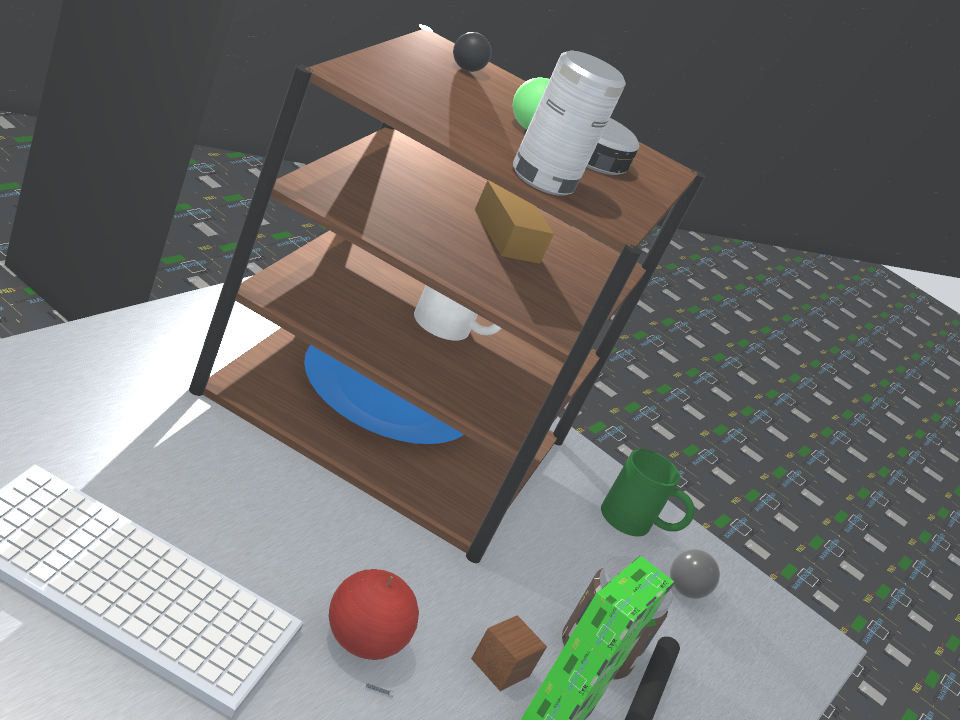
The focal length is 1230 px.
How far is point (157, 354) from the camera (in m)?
1.415
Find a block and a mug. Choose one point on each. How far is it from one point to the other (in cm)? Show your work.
Block: at (513, 224), depth: about 131.8 cm
Mug: at (644, 495), depth: about 145.3 cm
Difference across the image: about 34.4 cm
Depth difference = 145.3 - 131.8 = 13.5 cm
Distance = sqrt(difference across the image^2 + depth difference^2) = sqrt(34.4^2 + 13.5^2) = 37.0 cm
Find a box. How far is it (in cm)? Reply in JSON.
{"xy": [600, 643], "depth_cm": 107.2}
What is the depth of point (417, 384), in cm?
130.8
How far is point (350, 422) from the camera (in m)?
1.435
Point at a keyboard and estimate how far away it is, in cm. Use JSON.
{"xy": [138, 591], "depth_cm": 108.9}
